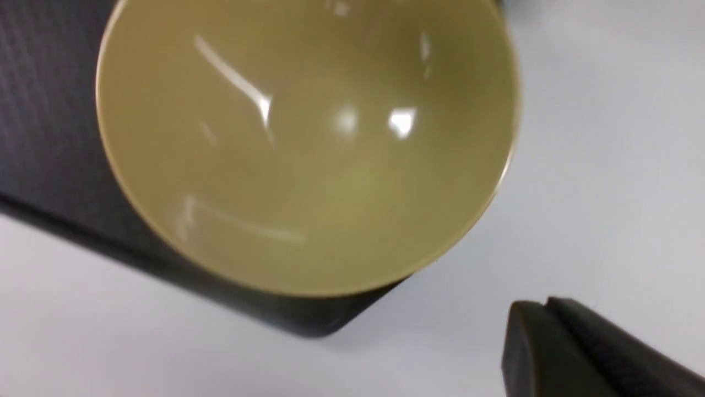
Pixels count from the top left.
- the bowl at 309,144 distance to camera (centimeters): 33.4
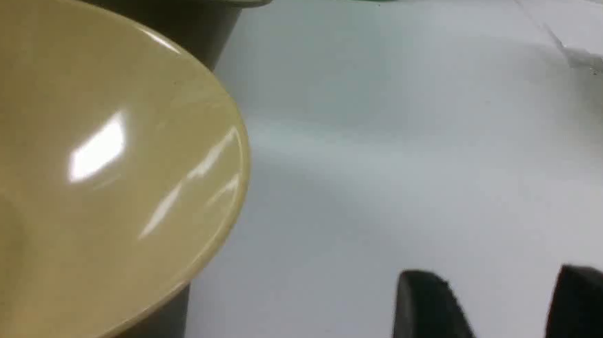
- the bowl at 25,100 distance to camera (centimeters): 30.1
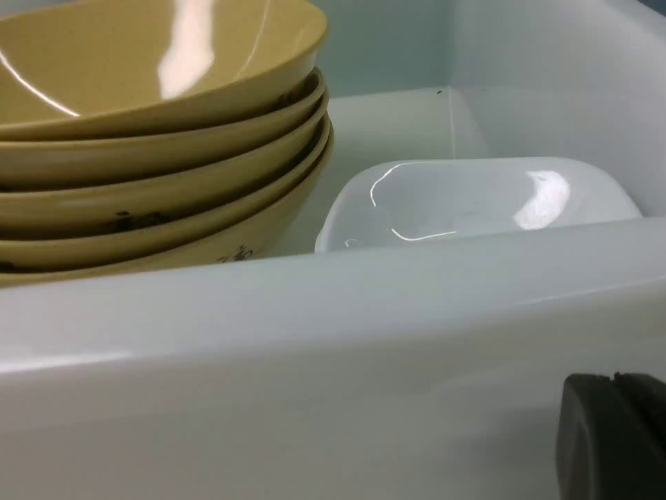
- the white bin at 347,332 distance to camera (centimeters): 11.8
